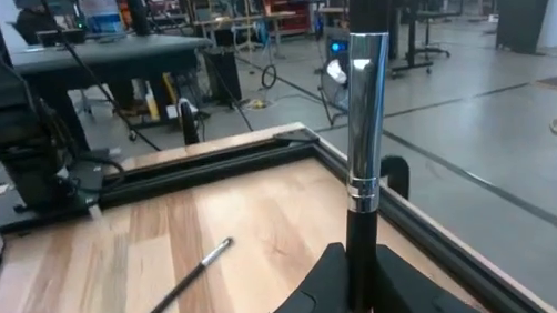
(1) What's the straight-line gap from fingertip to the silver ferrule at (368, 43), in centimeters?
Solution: 6.0 cm in a straight line.
